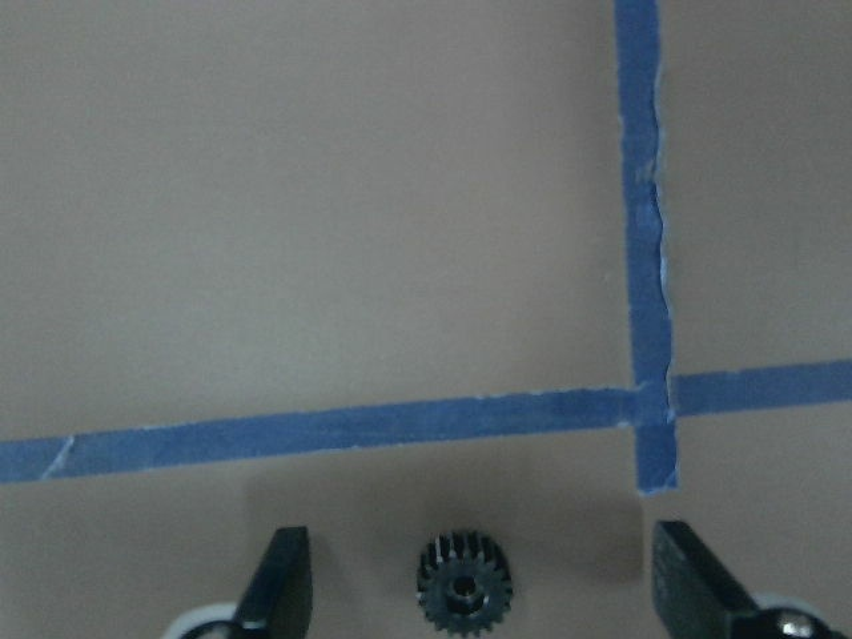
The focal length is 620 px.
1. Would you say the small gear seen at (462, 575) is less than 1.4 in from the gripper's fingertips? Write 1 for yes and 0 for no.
1
